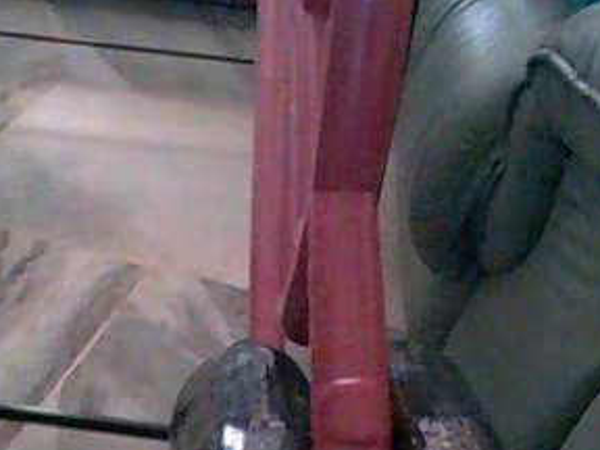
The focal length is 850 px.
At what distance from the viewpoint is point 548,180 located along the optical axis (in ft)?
1.737

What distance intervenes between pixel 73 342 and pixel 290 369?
873 mm

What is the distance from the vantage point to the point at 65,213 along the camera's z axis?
1036 millimetres

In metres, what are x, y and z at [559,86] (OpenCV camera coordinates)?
(0.145, -0.076, 0.494)

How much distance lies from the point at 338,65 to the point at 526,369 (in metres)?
0.502

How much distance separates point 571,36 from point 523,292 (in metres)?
0.169

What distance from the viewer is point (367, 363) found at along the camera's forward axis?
7.1cm

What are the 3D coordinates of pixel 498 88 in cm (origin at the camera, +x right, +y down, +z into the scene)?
(13.3, -9.0, 59.2)

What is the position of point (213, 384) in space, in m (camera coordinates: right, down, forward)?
(-0.008, 0.015, 0.078)

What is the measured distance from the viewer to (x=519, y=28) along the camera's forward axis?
0.617m

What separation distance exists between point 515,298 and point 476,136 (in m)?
0.115

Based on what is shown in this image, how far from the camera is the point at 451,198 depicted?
2.092ft

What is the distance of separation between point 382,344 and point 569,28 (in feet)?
1.555

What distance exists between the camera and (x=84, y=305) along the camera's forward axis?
946mm

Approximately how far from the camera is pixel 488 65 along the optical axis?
61.7cm

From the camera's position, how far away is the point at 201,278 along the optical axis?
39.00 inches

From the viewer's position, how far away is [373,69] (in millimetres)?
75
